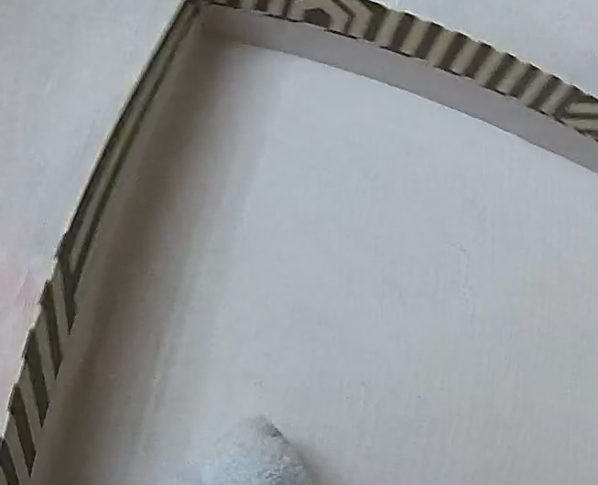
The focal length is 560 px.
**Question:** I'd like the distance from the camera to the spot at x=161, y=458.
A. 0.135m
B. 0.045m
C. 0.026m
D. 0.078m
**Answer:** A. 0.135m

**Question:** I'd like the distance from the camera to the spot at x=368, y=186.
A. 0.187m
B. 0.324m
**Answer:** A. 0.187m

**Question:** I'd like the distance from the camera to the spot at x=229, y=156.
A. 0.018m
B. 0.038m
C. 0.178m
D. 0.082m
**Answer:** C. 0.178m

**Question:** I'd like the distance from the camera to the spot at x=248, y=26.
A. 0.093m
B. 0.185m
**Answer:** B. 0.185m

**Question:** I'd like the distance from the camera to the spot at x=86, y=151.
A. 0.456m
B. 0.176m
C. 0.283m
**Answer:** B. 0.176m

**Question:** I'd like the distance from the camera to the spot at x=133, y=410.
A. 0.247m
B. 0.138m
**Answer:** B. 0.138m

